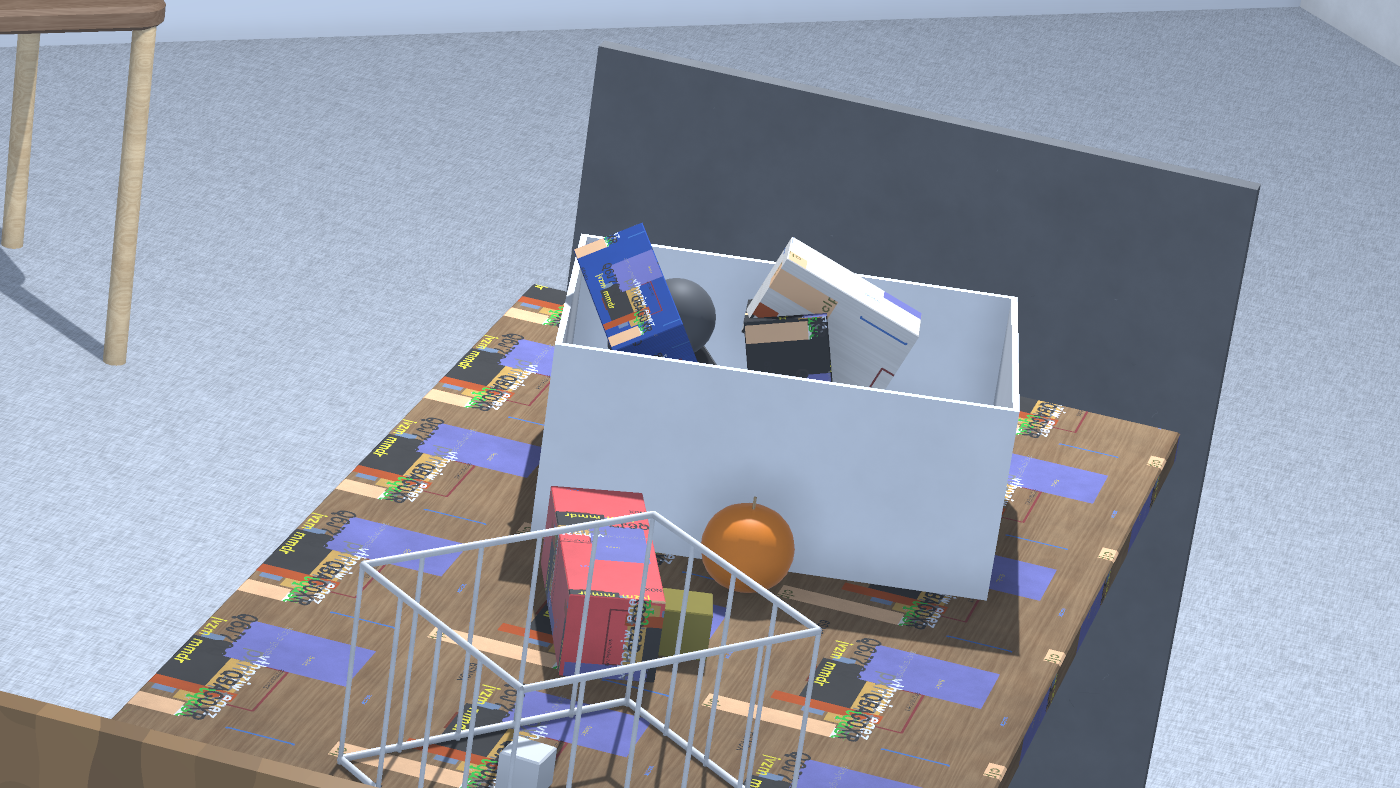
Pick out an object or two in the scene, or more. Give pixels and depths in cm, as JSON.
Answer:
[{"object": "cube", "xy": [692, 622], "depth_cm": 357.6}]

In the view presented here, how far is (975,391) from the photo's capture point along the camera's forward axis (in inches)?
156.35

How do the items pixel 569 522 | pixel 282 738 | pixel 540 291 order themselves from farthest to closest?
pixel 540 291
pixel 569 522
pixel 282 738

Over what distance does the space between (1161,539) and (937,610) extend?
2.267 feet

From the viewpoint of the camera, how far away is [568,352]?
145.86 inches

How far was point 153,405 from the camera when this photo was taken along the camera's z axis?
5446mm

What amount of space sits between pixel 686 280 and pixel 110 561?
136.4cm

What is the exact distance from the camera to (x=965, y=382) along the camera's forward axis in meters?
3.969

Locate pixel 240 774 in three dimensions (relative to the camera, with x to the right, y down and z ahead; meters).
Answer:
(-0.306, 0.254, 3.050)

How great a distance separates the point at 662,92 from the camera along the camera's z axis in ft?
14.320

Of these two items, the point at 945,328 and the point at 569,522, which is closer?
the point at 569,522

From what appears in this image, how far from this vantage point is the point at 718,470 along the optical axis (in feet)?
12.258

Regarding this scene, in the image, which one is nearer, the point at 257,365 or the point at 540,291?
the point at 540,291

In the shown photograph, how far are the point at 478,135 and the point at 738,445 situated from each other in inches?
110.17

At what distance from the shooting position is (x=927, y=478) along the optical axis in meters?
3.728

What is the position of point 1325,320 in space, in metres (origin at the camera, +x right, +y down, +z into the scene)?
(0.853, -0.100, 6.241)

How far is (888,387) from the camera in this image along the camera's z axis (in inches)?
156.48

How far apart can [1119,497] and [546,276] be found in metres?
2.096
